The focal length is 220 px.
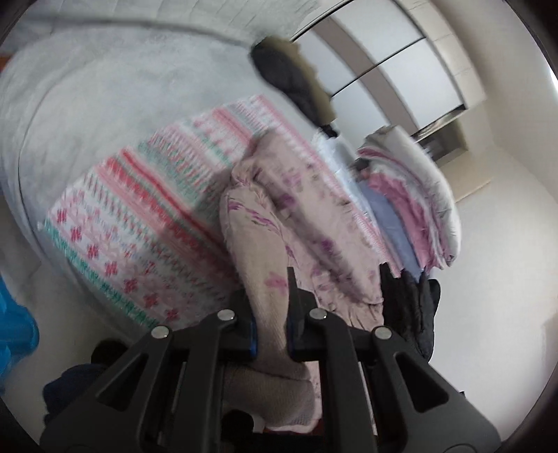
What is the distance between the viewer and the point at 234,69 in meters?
0.641

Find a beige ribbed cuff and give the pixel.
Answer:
[270, 390]

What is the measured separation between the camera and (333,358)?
2.17 inches

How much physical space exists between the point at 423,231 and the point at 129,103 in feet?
4.177

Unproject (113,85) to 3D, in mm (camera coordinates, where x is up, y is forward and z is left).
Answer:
(231, 237, 271)

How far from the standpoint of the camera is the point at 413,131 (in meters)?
1.961

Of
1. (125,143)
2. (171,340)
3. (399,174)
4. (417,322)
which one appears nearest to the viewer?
(171,340)

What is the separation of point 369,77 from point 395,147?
1.550 m

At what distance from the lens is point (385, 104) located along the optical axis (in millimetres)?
1876

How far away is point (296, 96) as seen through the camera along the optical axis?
0.888 m

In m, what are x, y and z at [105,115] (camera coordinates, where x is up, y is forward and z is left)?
(0.154, 0.218, 0.243)

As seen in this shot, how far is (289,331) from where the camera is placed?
79mm

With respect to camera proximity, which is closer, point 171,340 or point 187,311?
point 171,340

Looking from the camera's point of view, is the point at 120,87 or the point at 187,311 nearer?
the point at 187,311

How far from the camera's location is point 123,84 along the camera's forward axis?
257 mm

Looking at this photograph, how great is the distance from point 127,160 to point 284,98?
860 mm

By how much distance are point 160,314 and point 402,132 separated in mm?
1100

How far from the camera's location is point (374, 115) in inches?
78.65
